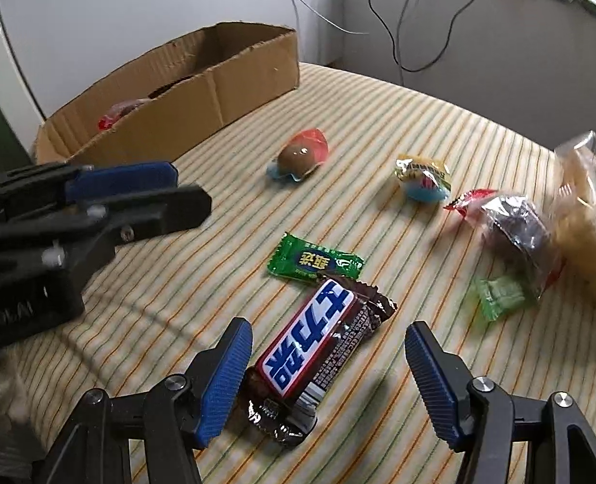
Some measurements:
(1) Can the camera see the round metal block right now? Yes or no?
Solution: No
